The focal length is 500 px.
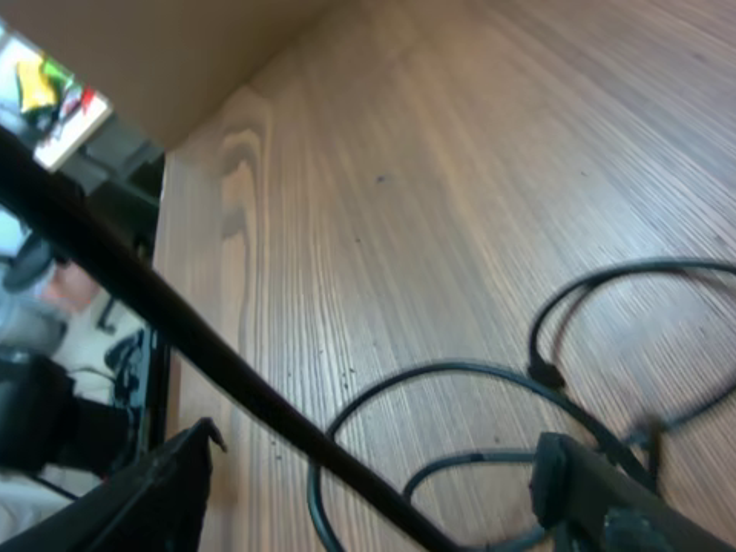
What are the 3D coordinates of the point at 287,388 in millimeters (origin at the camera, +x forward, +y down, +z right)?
(413, 93, -66)

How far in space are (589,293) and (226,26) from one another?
665 millimetres

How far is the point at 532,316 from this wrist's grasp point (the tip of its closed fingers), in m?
0.236

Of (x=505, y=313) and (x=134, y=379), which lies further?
(x=134, y=379)

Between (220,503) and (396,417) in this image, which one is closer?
(396,417)

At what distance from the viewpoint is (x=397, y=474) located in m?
0.315

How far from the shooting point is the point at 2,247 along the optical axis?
121.41 inches

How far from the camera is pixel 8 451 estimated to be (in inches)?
14.41

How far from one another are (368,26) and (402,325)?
0.431 meters

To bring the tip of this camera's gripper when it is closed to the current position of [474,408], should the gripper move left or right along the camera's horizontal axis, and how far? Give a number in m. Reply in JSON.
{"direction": "right", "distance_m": 0.063}

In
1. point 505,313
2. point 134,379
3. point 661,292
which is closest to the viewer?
point 661,292

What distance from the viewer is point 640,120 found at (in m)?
0.323

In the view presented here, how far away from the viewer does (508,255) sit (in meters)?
0.338

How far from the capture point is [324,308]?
43.1 centimetres

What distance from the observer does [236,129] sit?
28.56 inches

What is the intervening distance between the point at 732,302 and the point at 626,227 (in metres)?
0.072

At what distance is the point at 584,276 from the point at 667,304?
4.9 cm

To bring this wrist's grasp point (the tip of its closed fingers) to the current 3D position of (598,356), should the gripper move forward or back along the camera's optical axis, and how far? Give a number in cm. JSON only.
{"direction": "forward", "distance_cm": 17.7}

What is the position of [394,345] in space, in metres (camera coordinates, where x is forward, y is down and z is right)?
(0.364, 0.051, 0.020)

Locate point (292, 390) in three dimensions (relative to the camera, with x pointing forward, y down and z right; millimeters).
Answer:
(411, 94, -62)

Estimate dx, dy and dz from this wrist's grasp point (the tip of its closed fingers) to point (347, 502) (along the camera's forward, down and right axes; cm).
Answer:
(23.5, 11.5, -1.6)

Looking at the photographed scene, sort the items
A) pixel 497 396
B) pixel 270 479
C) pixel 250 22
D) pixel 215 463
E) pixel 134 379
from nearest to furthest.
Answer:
pixel 497 396
pixel 270 479
pixel 215 463
pixel 134 379
pixel 250 22

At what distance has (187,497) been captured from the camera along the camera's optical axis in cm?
8.5

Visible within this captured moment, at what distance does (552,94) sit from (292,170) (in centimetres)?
30.1

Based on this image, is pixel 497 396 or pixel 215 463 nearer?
pixel 497 396

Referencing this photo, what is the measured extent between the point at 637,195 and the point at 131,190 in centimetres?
244.0

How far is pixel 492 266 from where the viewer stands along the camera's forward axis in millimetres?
343
